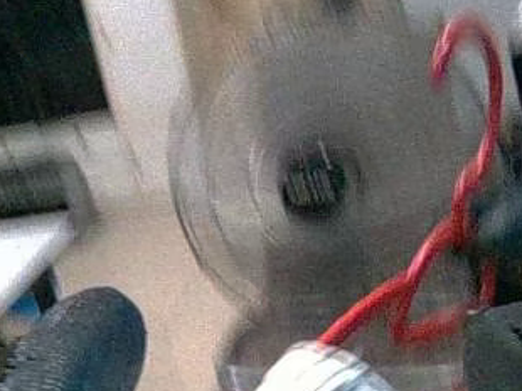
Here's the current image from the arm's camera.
Distance of pixel (512, 321) from the lens in centimetres? Just the number. 9
Compute the norm of the vector from pixel (329, 189) to pixel (312, 226). [centimetres] Just the number. 7
Give the depth of pixel (296, 179) relative to the camera. [centimetres] Just the number. 104
Does pixel (312, 226) sit beyond the 200 centimeters mark from the camera? Answer yes or no. no
